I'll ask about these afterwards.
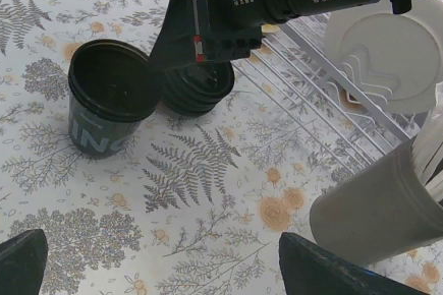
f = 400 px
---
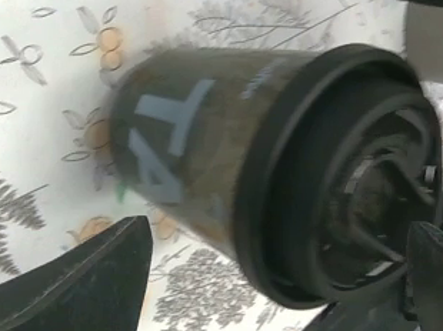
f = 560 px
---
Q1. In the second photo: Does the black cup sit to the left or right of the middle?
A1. right

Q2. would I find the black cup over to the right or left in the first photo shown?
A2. left

